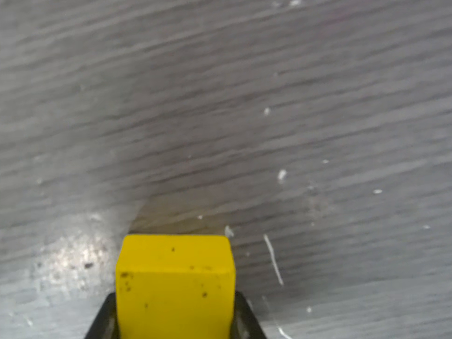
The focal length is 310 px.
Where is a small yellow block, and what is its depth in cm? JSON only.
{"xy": [173, 270], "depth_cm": 7.6}
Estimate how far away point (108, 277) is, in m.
0.095
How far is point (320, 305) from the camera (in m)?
0.093
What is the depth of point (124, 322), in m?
0.077
